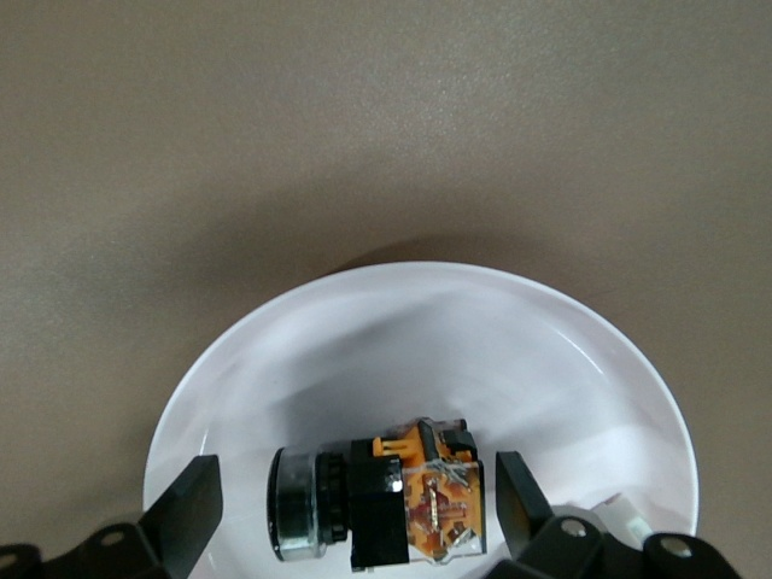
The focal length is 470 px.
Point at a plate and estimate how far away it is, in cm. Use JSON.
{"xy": [363, 350], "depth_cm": 15.8}
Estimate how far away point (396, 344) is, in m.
0.158
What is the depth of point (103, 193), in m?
0.149
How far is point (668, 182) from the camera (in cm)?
14.8
